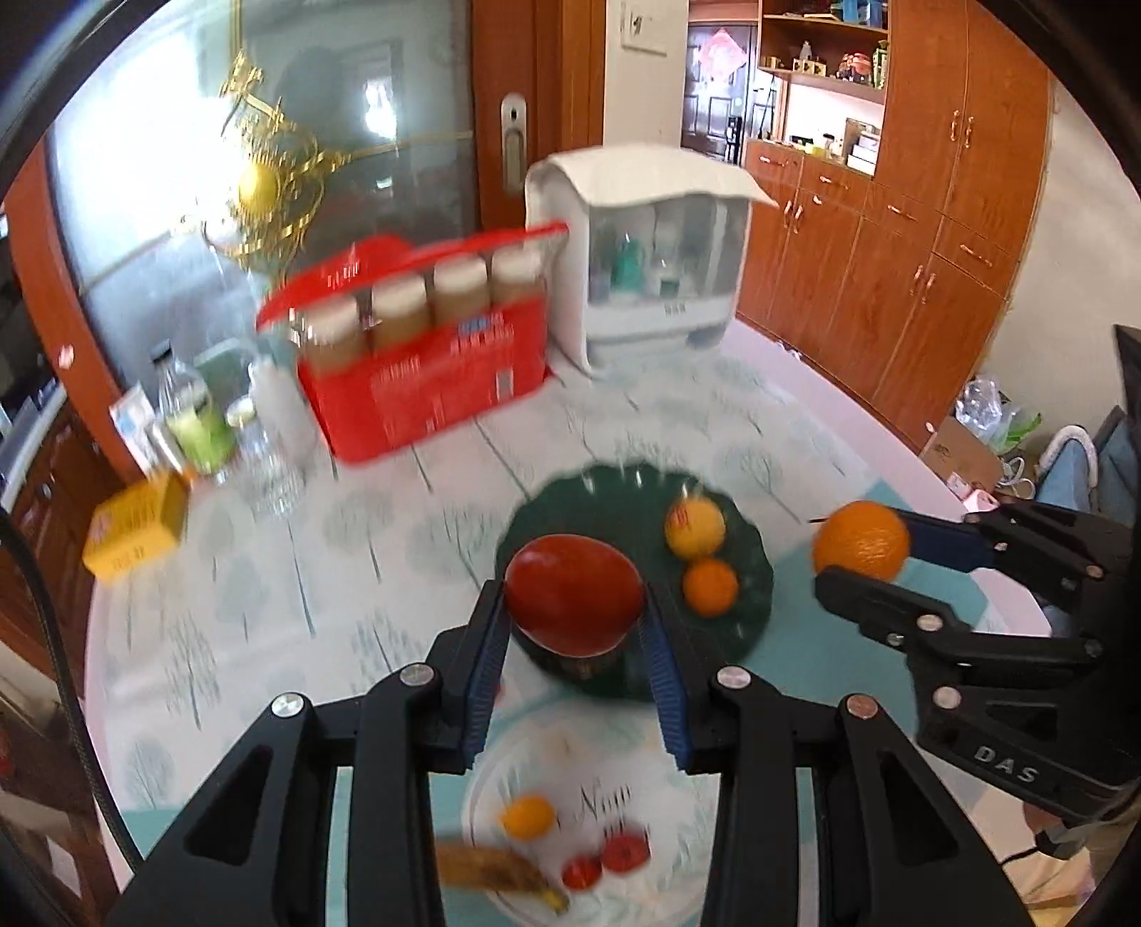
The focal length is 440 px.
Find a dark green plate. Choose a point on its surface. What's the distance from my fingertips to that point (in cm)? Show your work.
Where the fingertips would meet: at (567, 597), depth ≈ 13.1 cm
Dark green plate: at (620, 506), depth ≈ 42.0 cm
Forward = object depth − fingertip depth = 42.0 − 13.1 = 28.9 cm
Right of the fingertips ≈ 5.0 cm
Down from the fingertips ≈ -1.2 cm
Distance = √(forward² + right² + down²) = √(28.9² + 5.0² + (-1.2)²) = 29.4 cm
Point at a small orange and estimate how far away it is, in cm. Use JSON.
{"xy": [711, 587], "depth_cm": 33.6}
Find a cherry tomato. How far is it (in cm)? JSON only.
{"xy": [627, 851], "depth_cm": 21.0}
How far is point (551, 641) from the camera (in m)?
0.109
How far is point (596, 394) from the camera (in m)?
0.557
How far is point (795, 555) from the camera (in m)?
0.395
